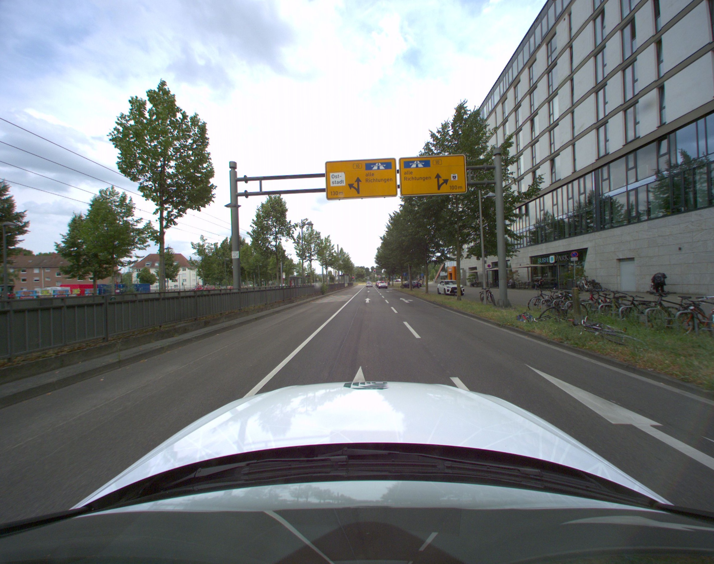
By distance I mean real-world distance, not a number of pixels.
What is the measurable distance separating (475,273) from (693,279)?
1374 inches

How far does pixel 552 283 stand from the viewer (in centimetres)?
2846

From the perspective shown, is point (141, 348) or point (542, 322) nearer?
point (141, 348)

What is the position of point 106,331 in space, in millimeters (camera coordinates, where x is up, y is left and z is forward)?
(-1036, 5245, 5481)

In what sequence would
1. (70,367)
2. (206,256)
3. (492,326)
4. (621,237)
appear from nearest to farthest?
(70,367)
(492,326)
(621,237)
(206,256)

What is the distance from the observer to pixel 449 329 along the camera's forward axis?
838cm

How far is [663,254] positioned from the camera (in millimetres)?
17074

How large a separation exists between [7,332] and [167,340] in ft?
9.17

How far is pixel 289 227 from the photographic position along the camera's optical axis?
17736 millimetres

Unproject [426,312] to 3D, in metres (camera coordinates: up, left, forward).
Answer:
(-1.56, -3.18, 13.16)

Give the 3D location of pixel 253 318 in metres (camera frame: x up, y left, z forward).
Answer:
(-1.52, 4.40, 10.82)

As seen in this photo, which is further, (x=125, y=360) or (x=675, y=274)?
(x=675, y=274)

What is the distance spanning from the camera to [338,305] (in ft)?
58.6

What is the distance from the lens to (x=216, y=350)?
6.09m

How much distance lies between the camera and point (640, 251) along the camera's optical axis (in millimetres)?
18507

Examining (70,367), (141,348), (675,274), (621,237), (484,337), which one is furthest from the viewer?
(621,237)

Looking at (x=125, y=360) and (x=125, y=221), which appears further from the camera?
(x=125, y=221)

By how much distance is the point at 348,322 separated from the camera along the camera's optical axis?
32.5ft

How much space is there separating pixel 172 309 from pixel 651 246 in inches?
1054

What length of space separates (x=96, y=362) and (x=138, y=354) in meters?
0.66

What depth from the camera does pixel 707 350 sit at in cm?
470

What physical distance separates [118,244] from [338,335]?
21.1 meters

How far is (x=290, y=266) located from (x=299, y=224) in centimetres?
4197
